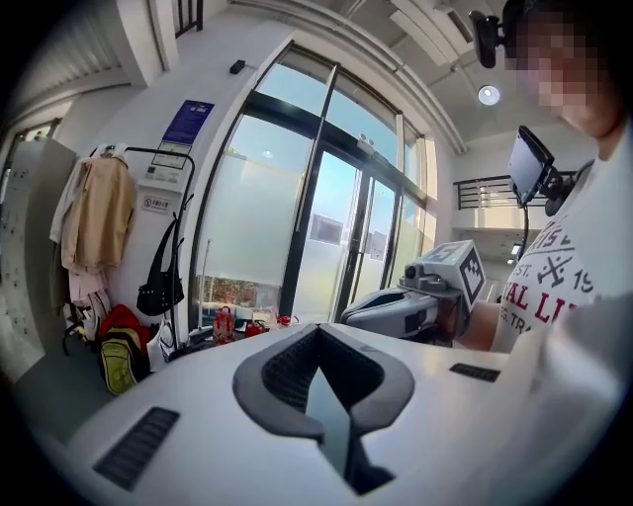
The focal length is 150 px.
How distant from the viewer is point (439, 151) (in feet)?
8.472

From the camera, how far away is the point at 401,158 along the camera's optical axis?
234.2cm

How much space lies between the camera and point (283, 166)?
155.5 centimetres

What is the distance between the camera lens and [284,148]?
5.046 ft

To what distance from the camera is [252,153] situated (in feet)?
4.562

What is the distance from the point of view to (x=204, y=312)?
1.310 metres

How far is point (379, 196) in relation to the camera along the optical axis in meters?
2.156

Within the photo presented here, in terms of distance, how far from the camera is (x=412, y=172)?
8.461 feet

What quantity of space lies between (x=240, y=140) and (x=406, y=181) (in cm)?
271.3

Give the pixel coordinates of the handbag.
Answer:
[161, 287]

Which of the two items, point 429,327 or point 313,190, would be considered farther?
point 313,190

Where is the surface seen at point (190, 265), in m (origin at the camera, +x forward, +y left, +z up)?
(1.136, 1.163, -0.125)

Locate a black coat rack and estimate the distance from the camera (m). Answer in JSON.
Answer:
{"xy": [183, 199], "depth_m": 0.736}

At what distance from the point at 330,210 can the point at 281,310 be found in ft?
4.380

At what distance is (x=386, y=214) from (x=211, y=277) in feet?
8.320

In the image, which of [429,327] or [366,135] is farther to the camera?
[366,135]

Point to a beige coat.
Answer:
[100, 211]

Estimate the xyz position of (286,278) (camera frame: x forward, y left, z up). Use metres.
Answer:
(1.613, 0.335, -0.291)

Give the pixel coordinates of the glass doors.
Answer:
(326, 218)

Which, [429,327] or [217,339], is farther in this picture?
[217,339]

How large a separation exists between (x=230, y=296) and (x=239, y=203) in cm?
98.8
